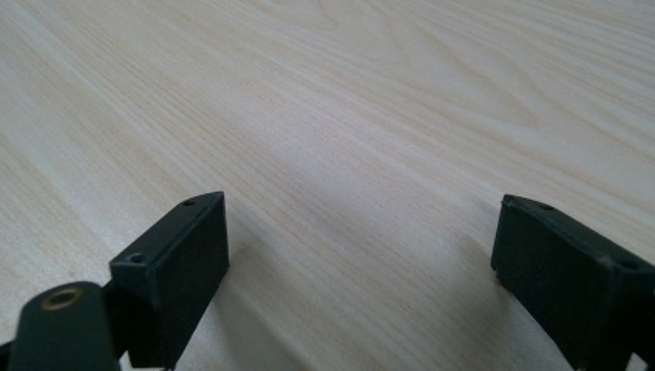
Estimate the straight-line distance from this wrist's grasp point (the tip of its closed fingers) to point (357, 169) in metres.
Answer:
0.01

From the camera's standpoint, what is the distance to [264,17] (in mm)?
158

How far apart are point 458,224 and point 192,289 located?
3.13 inches

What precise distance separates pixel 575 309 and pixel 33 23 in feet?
0.75

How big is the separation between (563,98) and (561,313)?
10.2cm

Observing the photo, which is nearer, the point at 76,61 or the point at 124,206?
the point at 124,206

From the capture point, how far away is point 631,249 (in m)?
0.10

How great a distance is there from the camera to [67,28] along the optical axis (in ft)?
0.51

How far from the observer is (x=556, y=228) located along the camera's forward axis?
0.223ft

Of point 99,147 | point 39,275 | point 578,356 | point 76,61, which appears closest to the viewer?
point 578,356

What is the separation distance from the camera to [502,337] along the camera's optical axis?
90 millimetres

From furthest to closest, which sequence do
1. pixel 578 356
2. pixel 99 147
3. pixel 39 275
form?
pixel 99 147 → pixel 39 275 → pixel 578 356

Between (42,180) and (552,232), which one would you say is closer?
(552,232)

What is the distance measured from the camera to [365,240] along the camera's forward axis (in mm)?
104

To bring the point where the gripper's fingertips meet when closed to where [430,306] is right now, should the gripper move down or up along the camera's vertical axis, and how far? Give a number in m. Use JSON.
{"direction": "down", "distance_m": 0.028}

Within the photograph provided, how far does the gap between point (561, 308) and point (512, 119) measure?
82 mm

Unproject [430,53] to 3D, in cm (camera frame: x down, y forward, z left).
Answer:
(-5.7, 14.6, -4.5)

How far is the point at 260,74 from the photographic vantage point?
0.455ft

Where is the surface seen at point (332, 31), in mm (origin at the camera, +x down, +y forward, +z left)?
(-70, 153, -3)

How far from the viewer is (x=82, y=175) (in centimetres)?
11.5

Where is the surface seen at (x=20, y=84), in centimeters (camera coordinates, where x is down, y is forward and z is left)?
(-4.1, 13.6, 12.5)

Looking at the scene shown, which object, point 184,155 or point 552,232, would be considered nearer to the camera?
point 552,232

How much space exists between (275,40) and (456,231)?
0.11 meters

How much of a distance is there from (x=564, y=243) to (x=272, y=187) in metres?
0.08

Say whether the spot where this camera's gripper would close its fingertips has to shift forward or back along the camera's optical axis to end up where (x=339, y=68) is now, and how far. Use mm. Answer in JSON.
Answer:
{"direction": "forward", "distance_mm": 29}

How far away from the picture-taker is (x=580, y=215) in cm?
10.8

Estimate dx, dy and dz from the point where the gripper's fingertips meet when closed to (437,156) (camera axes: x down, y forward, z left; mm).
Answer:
(-17, 7, -31)
